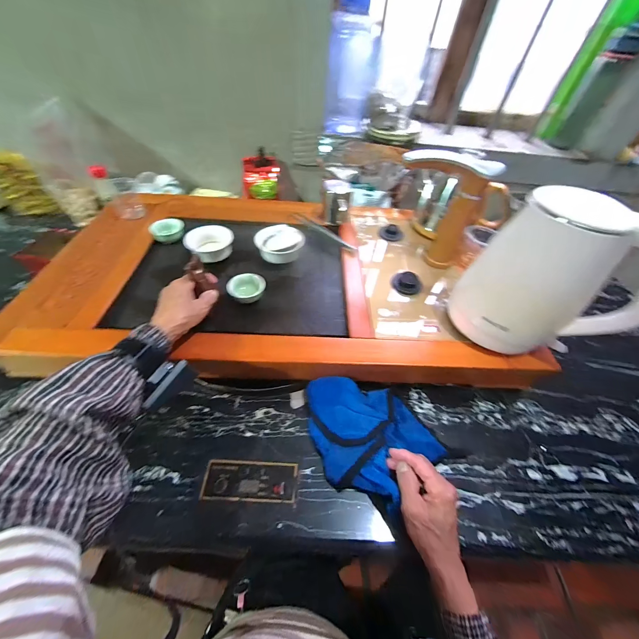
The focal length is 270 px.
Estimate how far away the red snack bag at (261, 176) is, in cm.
74.1
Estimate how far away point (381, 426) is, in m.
0.38
